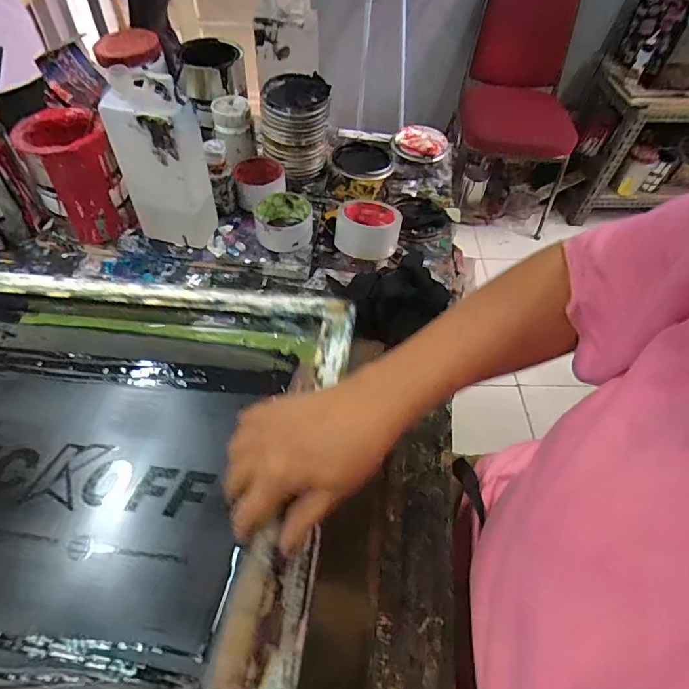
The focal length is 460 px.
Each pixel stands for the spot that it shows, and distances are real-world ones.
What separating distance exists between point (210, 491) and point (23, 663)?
0.181 m

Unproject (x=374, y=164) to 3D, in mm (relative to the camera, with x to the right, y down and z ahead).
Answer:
(53, -325, 813)

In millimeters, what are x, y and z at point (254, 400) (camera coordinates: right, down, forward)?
(-99, 60, 497)

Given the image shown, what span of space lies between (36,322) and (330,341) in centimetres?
37.2

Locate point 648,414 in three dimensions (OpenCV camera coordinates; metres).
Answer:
(0.160, 0.037, 0.244)

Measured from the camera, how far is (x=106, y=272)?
0.640m

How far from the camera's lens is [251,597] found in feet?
0.936

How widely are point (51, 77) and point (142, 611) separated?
67.5 centimetres

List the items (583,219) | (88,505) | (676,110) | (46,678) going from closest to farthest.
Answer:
(46,678)
(88,505)
(676,110)
(583,219)

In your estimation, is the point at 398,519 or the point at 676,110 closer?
the point at 398,519

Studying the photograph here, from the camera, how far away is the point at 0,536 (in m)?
0.409

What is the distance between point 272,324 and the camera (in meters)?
0.530

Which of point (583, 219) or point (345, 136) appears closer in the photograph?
point (345, 136)

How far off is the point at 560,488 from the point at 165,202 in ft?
1.816

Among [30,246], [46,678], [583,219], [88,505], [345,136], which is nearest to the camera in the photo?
[46,678]

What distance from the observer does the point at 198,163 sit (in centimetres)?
57.8

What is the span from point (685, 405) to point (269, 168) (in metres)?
0.637

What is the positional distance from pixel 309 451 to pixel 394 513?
0.200 meters

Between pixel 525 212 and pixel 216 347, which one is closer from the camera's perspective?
pixel 216 347

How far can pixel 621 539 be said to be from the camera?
0.237 metres

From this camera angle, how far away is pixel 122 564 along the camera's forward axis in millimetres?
394

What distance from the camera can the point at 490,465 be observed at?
1.876 ft

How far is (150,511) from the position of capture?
0.422m
